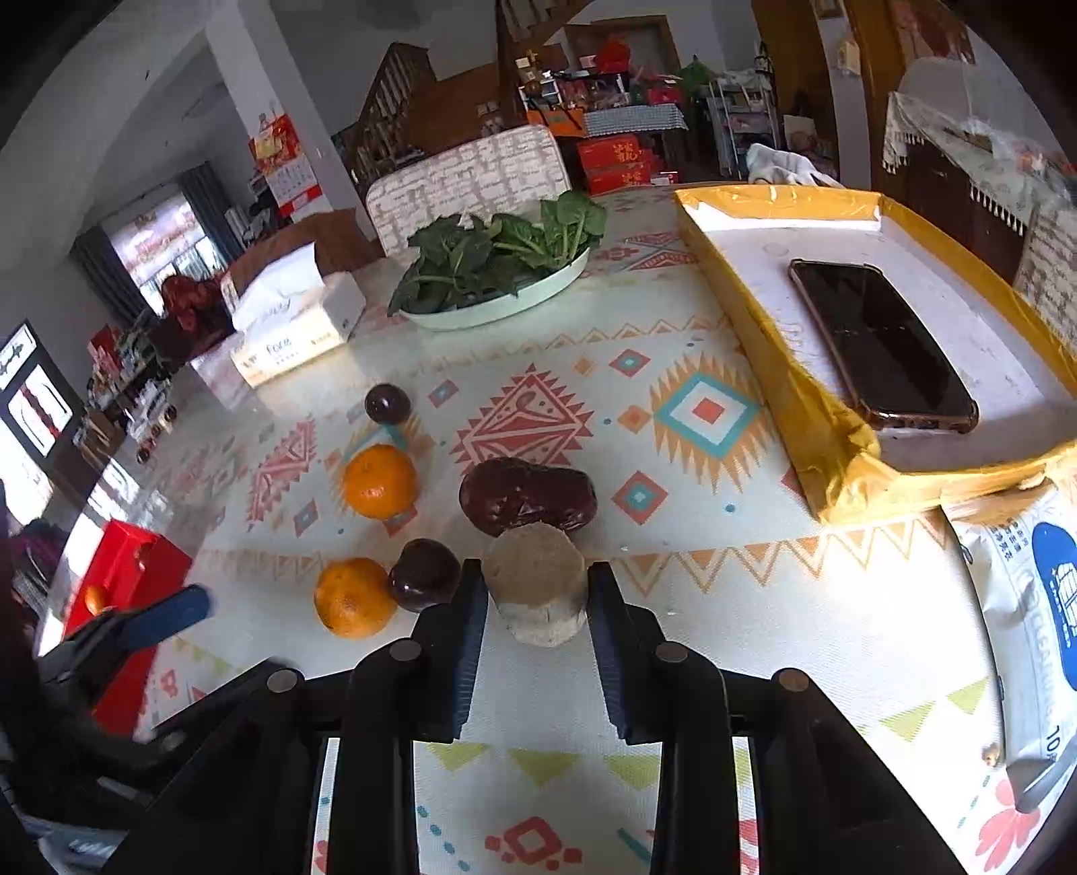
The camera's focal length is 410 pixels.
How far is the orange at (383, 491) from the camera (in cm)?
18.8
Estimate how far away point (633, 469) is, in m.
0.171
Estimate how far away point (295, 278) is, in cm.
33.7
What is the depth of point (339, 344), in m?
0.361
